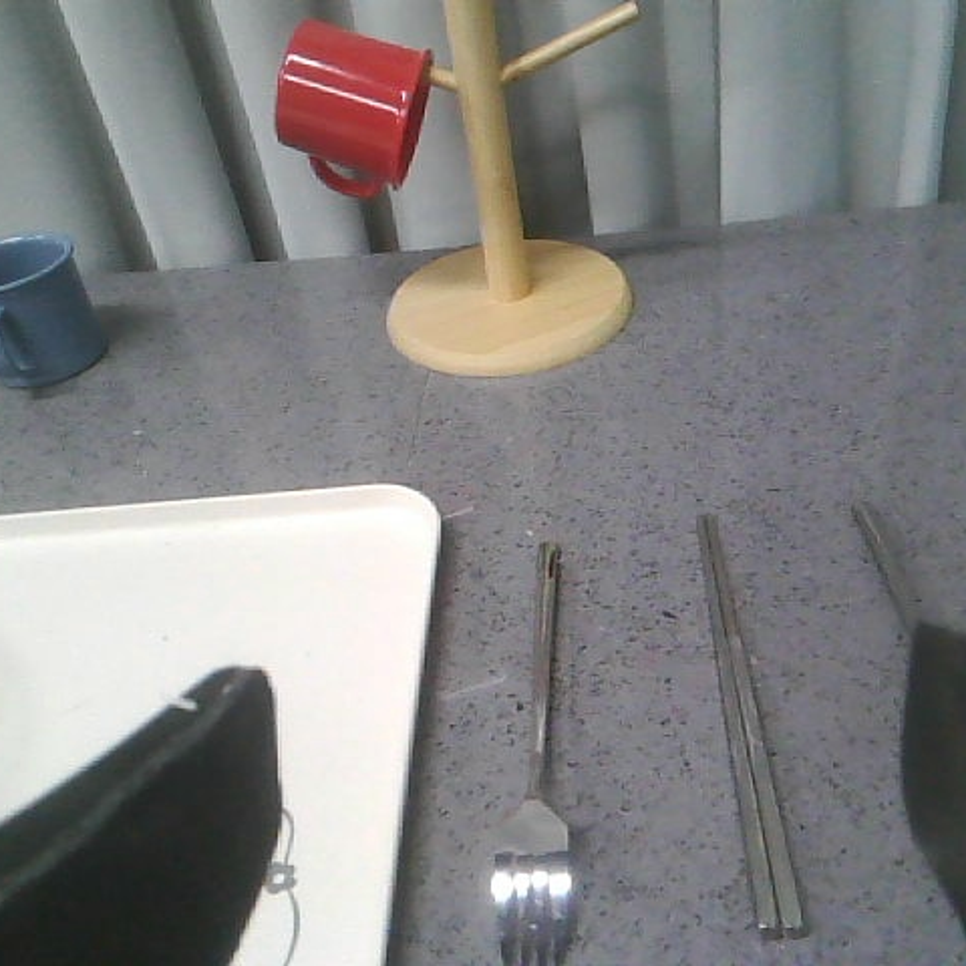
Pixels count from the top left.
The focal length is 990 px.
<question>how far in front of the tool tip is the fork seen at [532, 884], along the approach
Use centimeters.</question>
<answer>15.1cm</answer>
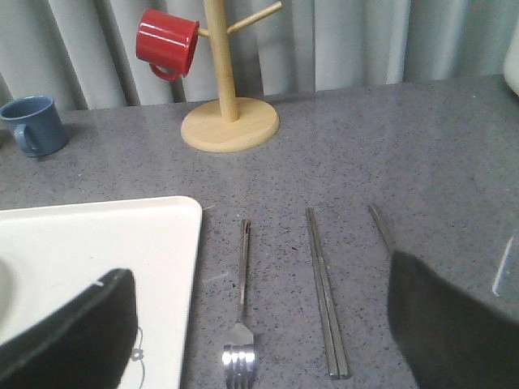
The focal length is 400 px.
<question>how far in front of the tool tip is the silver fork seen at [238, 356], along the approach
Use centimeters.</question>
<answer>15.2cm</answer>
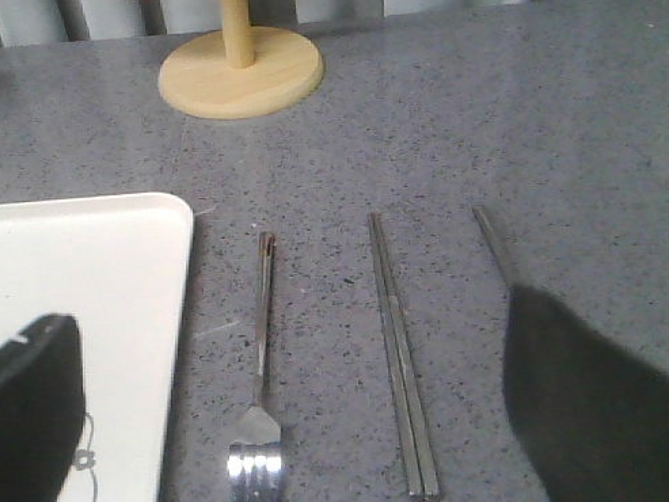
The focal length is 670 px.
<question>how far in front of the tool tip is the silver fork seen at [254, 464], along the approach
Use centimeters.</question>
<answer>14.8cm</answer>
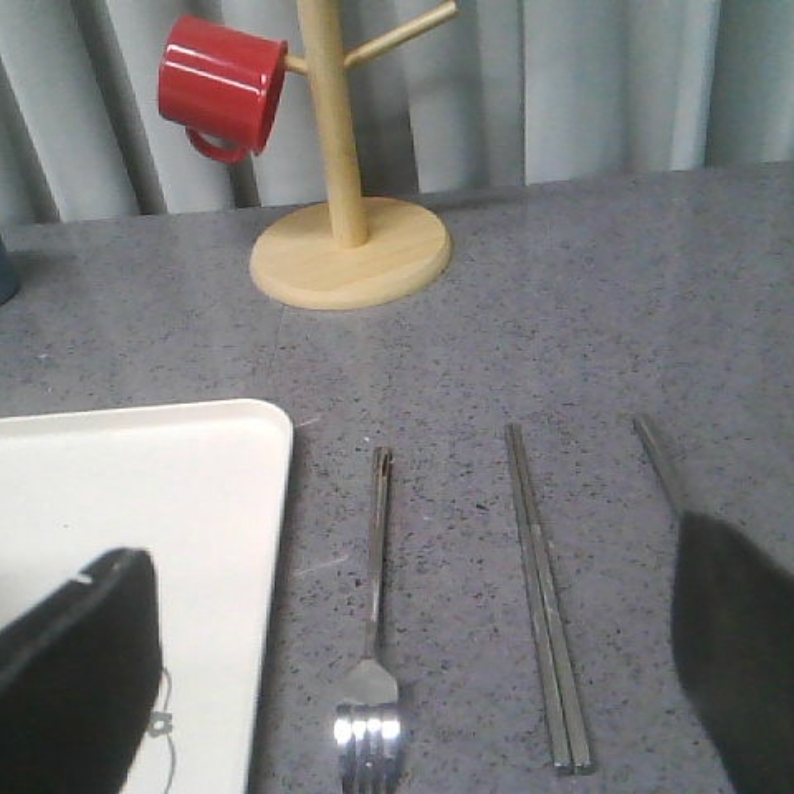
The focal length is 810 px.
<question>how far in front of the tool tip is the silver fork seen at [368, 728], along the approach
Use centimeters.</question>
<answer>15.0cm</answer>
